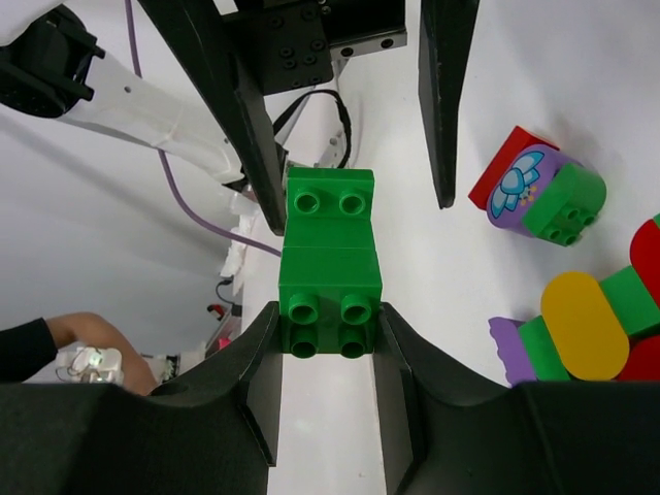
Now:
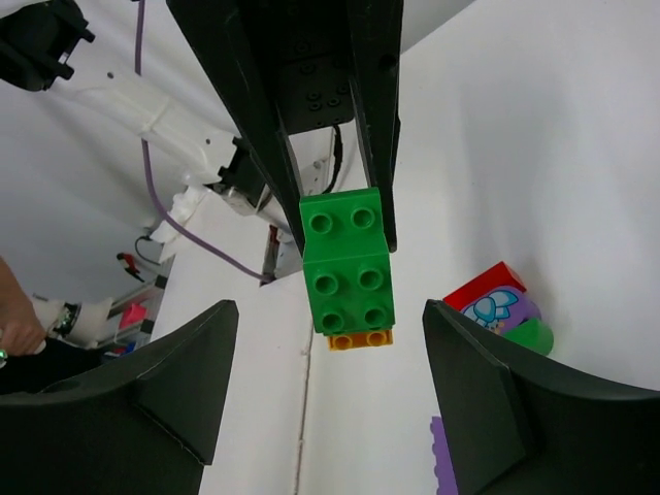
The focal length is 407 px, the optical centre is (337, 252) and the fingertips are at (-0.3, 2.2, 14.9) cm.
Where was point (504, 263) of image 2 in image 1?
[520, 126]
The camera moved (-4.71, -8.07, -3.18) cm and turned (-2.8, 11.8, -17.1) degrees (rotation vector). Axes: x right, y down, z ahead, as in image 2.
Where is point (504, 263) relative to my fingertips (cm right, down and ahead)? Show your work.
Same point in image 1: (520, 126)
Lens distortion: small
With the camera's turn undone = (520, 126) rotated by (2.8, -11.8, 17.1) degrees = (458, 159)
Disparity in y = 159 − 263 = -104 px
Pixels from centre = 159 − 252 = -93 px
Depth = (focal length × move down − pixels from centre × move ahead) / disparity = (407 × (-8.07) − (-93) × (-3.18)) / (-104) = (-3284.49 − 295.74) / (-104) = -3580.23 / (-104) = 34.4 cm
Right of the camera = (x − centre x) × depth / focal length = (504 − 337) × 34.4 / 407 = 14.1 cm
Down from the camera = (y − centre y) × depth / focal length = (263 − 252) × 34.4 / 407 = 0.9 cm
Offset = (right, down, depth) − fingertips = (14.1, 0.9, 34.4) − (-0.3, 2.2, 14.9) = (14.4, -1.3, 19.5) cm
Between the fingers? no
